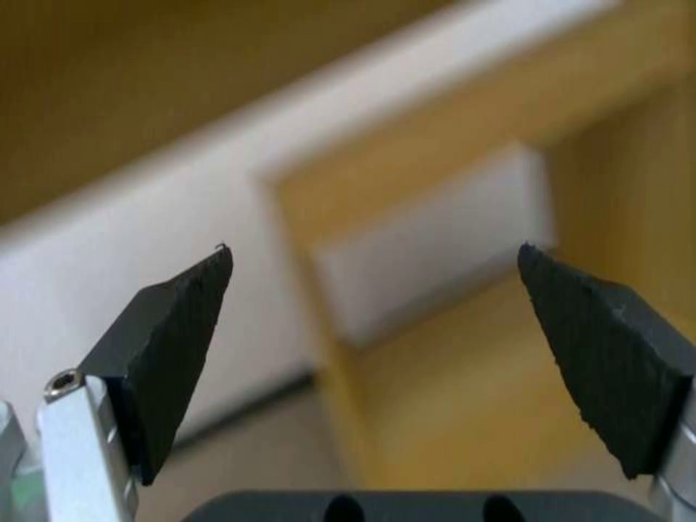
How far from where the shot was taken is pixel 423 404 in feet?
1.97

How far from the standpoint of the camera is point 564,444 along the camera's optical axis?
55.4 centimetres

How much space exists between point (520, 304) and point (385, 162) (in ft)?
1.50

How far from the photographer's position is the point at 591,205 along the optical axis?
0.62 m

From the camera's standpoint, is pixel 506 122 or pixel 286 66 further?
pixel 286 66

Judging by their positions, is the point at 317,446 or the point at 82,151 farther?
the point at 317,446

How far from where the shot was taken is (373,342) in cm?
81.2

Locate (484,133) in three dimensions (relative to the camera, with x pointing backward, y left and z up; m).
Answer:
(-0.426, -0.164, 0.114)

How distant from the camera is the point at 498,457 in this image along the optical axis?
0.55 m

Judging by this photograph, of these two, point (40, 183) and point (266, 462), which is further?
point (266, 462)

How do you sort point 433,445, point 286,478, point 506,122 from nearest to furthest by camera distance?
point 506,122, point 433,445, point 286,478

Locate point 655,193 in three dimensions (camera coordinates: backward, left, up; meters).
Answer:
(-0.509, -0.447, 0.071)

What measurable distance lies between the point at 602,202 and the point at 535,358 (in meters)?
0.23

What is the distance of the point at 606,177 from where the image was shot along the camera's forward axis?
57.8 cm

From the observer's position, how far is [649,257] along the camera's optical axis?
1.806ft

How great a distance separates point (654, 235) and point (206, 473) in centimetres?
97.2

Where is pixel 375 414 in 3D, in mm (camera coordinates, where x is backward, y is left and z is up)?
(-628, -46, -209)

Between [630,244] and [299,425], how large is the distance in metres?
0.73

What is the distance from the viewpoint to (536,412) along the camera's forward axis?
53.8cm

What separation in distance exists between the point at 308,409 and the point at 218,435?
0.27 m

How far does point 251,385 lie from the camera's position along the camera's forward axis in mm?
931

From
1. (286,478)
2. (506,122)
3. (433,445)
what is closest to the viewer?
(506,122)

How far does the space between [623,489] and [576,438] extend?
0.07 metres
